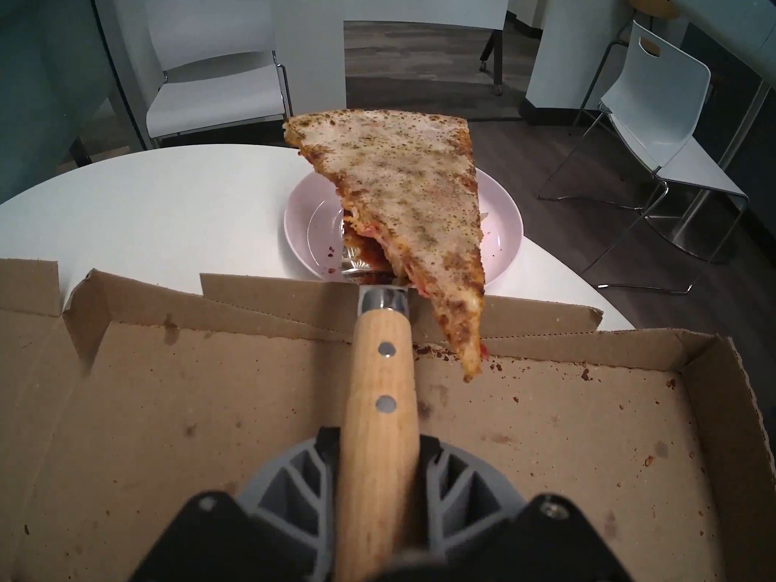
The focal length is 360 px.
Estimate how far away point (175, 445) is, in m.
0.186
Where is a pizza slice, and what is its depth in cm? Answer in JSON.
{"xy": [402, 173], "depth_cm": 21.5}
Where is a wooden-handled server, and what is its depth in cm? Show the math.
Position in the image: (379, 449)
Endpoints: (341, 441), (419, 443)
Span in the image = √((419 − 341)² + (443 − 441)²) = 78 px
True span ≈ 2.5 cm
Distance = focal length × true span ÷ span in the image = 360 × 2.5 ÷ 78 = 11.5 cm
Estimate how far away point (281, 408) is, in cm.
20.3
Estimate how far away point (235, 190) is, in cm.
33.0
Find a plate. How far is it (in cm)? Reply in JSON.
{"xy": [313, 209], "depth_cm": 30.3}
